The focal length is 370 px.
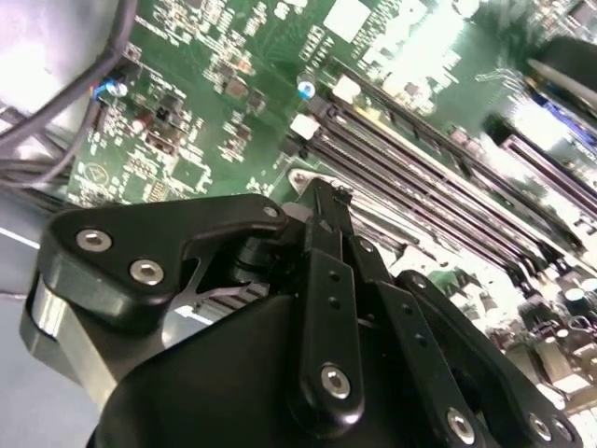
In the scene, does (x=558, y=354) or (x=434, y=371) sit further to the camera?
(x=558, y=354)

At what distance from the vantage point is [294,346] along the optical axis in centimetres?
7.1

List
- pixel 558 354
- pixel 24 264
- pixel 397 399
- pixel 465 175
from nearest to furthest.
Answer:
pixel 397 399
pixel 465 175
pixel 24 264
pixel 558 354

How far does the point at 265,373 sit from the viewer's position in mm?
67

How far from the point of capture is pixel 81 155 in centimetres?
18.0

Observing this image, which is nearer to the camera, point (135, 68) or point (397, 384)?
point (397, 384)

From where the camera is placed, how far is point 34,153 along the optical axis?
0.199 metres

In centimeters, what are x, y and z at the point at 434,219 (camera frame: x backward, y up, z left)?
(-18.2, 0.1, -6.7)

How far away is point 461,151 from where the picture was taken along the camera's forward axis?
16.1cm

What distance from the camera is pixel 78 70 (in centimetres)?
16.8

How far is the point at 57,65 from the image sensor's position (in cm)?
16.8

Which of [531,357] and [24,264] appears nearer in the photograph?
[24,264]

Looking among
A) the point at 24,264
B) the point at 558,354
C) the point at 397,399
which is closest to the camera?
the point at 397,399

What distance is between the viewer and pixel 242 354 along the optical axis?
0.069 meters

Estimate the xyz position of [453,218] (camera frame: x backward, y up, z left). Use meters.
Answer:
(-0.181, 0.002, -0.077)

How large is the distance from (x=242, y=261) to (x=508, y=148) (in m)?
0.118

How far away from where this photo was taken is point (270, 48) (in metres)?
0.143

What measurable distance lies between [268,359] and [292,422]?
1.3 centimetres

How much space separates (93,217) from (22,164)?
163 mm

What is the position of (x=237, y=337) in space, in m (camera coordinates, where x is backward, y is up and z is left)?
(-0.072, -0.022, 0.012)

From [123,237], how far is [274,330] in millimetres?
37

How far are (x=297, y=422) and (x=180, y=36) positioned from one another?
0.464 feet

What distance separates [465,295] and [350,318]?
0.153 meters
